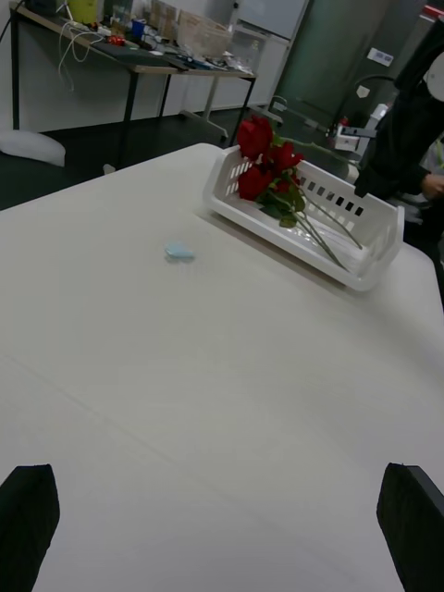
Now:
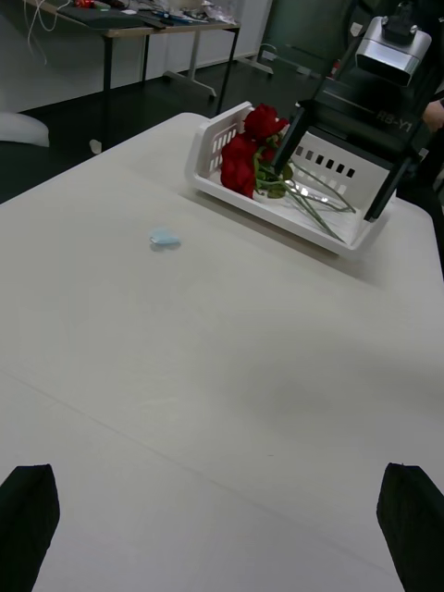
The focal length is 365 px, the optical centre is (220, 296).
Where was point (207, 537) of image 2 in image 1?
[209, 548]
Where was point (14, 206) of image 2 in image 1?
[36, 206]
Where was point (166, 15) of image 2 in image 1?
[189, 59]
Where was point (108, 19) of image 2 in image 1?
[136, 57]
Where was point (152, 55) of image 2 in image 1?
[171, 94]
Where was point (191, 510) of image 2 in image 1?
[194, 518]
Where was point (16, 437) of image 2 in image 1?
[20, 424]
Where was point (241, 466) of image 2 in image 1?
[247, 478]
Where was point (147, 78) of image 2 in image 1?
[164, 114]
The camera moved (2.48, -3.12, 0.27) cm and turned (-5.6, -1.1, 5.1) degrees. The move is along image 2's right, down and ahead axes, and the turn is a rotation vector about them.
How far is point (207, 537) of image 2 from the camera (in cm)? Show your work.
In image 1: (209, 548)
Lens distortion: too large to triangulate
Estimated depth: about 30.3 cm
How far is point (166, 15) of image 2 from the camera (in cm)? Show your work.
In image 1: (189, 59)
Lens distortion: too large to triangulate
Estimated depth: about 210.6 cm
